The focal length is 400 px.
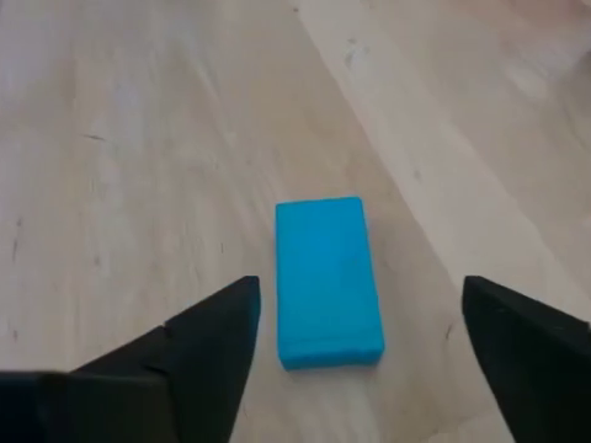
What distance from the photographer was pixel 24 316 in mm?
157

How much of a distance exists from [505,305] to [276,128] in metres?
0.151

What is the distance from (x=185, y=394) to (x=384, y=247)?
0.115 m

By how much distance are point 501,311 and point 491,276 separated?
0.254 feet

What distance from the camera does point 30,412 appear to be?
0.037 m

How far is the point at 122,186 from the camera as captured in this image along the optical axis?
191 mm

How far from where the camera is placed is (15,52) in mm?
257

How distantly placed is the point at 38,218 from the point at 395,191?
0.160m

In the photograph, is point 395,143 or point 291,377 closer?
point 291,377

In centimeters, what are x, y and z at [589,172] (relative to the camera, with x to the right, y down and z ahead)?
(13.9, -2.3, 17.9)

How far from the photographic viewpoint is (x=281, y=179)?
0.188 meters

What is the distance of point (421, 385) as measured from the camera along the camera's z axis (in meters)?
0.133

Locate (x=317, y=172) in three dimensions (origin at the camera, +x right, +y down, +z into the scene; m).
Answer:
(0.011, -0.023, 0.189)

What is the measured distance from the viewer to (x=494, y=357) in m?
0.087

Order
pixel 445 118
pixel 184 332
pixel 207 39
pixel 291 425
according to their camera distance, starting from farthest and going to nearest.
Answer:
pixel 207 39, pixel 445 118, pixel 291 425, pixel 184 332

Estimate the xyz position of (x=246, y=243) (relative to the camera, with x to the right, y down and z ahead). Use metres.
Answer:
(-0.020, 0.009, 0.170)

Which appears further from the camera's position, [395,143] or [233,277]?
[395,143]

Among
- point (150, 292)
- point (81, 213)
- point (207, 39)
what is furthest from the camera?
point (207, 39)

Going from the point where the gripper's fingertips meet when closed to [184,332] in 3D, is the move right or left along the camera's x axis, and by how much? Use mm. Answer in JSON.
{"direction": "left", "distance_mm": 38}

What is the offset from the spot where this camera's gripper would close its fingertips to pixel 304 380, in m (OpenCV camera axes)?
(-0.014, 0.036, 0.029)

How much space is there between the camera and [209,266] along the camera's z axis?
165mm

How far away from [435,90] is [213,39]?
0.140 m

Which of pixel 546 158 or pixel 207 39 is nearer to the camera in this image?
pixel 546 158

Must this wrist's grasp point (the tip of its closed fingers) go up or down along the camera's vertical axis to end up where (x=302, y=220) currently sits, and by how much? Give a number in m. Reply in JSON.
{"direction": "up", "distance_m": 0.019}

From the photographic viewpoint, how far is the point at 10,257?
17.3 cm

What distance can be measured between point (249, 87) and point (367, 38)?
84mm

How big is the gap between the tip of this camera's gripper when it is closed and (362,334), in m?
0.027
